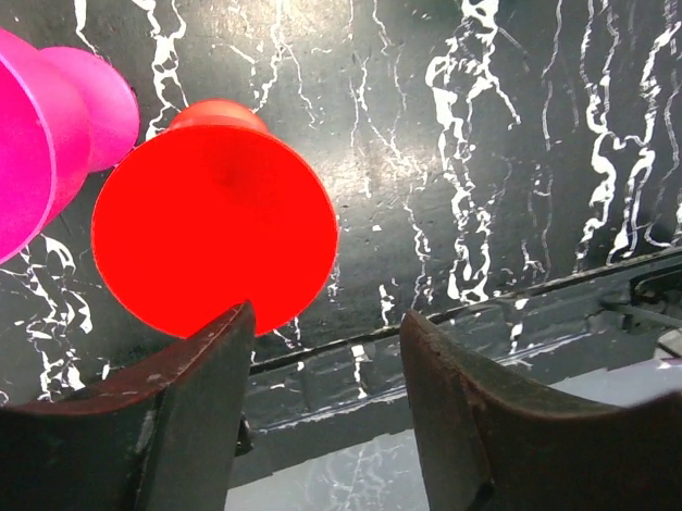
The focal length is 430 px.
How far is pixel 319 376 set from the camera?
38.9cm

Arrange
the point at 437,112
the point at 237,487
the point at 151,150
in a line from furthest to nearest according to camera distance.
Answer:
the point at 237,487 > the point at 437,112 > the point at 151,150

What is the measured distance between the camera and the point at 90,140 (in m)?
0.165

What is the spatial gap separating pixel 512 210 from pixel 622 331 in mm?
218

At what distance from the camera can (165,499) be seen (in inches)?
2.86

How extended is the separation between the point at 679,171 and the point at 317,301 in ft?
1.174

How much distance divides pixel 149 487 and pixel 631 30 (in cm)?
43.0

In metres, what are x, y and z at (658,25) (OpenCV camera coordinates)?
(0.250, -0.181, 0.341)

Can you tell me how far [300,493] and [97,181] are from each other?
0.360 meters

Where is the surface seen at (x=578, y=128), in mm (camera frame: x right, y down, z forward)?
(197, -106, 358)

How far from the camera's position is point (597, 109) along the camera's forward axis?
13.98 inches

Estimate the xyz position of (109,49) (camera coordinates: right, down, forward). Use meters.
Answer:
(-0.142, -0.126, 0.256)

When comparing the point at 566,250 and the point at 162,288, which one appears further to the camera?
the point at 566,250

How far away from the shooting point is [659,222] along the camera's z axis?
41.9cm

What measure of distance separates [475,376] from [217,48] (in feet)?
0.871

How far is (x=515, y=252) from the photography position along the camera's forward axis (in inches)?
15.33

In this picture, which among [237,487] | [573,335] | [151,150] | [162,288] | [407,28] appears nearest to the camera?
[151,150]

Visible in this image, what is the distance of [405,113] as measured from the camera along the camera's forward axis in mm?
317

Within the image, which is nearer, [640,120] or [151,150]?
[151,150]

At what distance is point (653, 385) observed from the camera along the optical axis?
0.516 m

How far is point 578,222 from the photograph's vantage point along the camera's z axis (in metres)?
0.394

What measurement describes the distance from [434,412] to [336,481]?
405mm

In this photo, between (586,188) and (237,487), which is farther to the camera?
(237,487)
